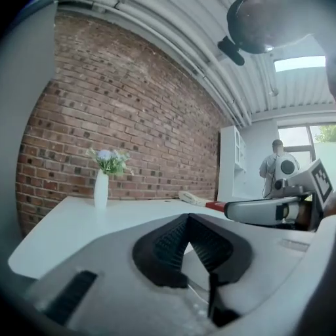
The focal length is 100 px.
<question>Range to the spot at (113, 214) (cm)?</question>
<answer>46.7 cm.</answer>
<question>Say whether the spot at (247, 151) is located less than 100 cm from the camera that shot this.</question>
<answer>No.</answer>
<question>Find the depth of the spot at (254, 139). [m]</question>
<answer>1.955 m.</answer>
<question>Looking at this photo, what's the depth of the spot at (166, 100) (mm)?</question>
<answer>956 mm.</answer>
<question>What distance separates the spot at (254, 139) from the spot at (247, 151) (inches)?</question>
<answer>15.3 in.</answer>
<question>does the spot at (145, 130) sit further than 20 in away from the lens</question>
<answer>Yes.</answer>
